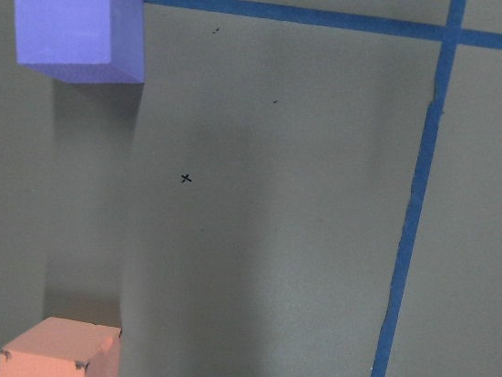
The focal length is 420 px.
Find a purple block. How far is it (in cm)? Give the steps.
Position in the image: (76, 40)
Edges: (16, 41), (143, 41)
Size in the image = 143 - 16 = 127 px
Real size: about 8.1 cm
Distance from the camera = focal length * real size / size in the image = 420 * 8.1 / 127 = 26.8 cm
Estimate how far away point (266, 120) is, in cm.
30.1
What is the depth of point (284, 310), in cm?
31.6
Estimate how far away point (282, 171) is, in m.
0.30
